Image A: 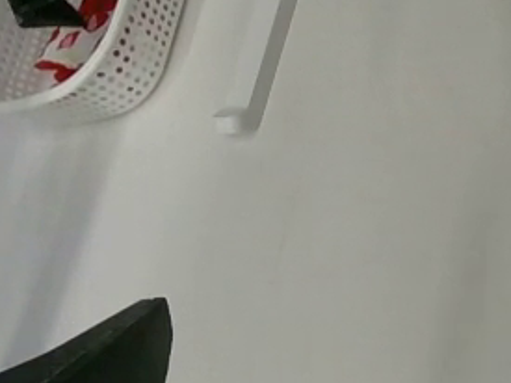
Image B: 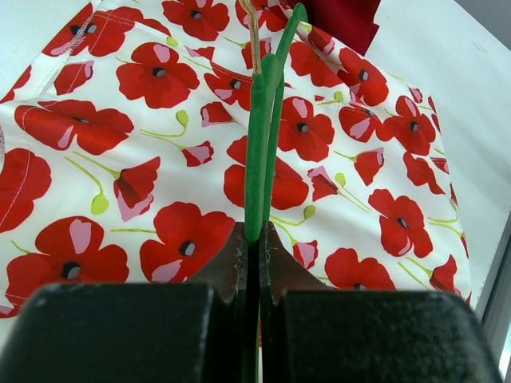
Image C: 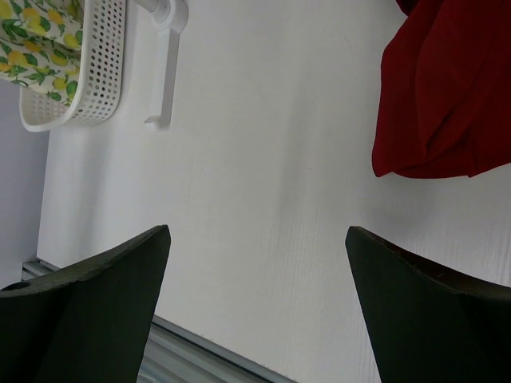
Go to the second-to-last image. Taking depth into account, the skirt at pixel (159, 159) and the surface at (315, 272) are 0.129 m apart.
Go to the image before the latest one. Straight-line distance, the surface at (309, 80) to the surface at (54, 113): 0.205 m.
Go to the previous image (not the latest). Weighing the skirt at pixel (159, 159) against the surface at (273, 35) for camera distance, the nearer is the skirt at pixel (159, 159).
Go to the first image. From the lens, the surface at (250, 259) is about 0.539 m away.
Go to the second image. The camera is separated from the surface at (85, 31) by 0.238 m.
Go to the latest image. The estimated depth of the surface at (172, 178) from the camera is 0.470 m.
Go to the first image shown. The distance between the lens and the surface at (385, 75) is 0.509 m.
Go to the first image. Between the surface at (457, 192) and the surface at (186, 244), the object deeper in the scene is the surface at (186, 244).
